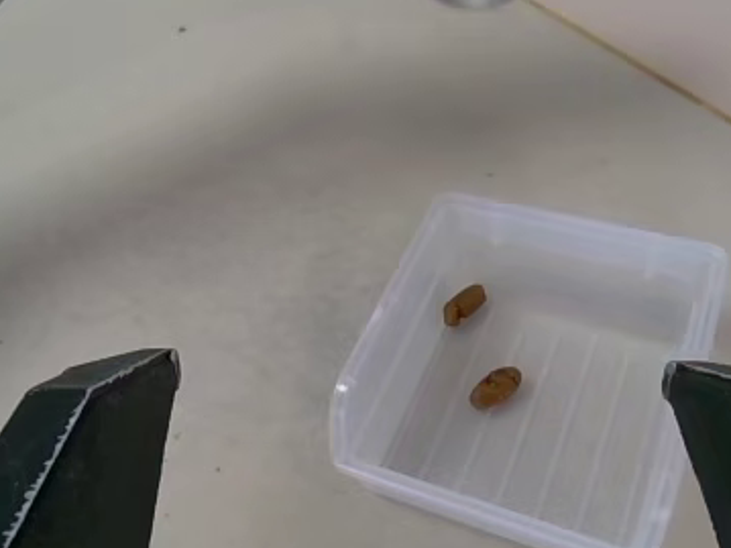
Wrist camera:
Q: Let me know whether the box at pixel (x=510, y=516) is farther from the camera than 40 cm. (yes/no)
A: no
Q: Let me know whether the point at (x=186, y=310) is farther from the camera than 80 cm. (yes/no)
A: no
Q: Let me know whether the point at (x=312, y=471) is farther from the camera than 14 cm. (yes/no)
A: yes
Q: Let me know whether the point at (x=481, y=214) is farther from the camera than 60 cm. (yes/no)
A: no
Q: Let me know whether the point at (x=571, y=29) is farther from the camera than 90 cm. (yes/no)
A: no
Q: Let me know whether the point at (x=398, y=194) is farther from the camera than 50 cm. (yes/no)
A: no
